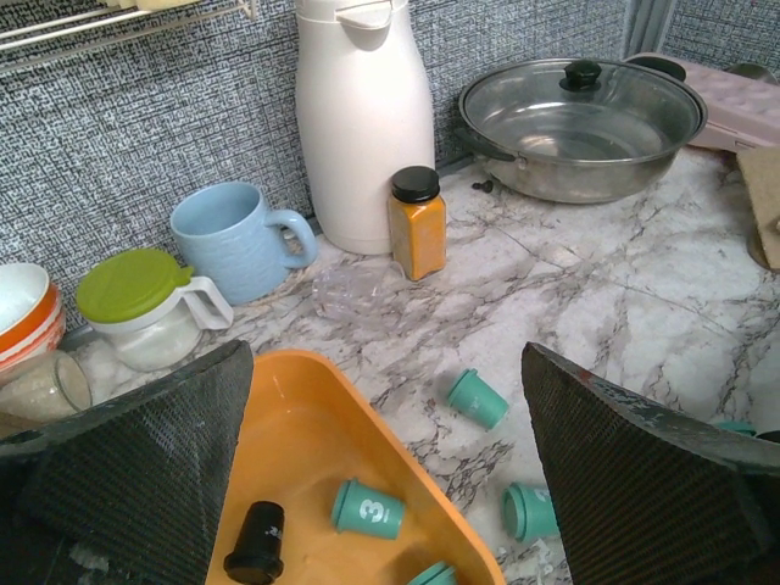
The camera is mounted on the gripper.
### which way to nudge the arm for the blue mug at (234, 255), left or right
Should be left.

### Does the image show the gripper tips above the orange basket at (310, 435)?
Yes.

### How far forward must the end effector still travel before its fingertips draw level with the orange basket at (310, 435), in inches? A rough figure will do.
Close to 3 in.

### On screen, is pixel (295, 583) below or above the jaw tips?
Pixel (295, 583) appears below the jaw tips in the picture.

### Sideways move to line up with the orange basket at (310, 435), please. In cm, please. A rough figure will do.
Something like 6 cm to the left.

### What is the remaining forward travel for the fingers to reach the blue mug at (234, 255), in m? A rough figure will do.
Approximately 0.22 m.

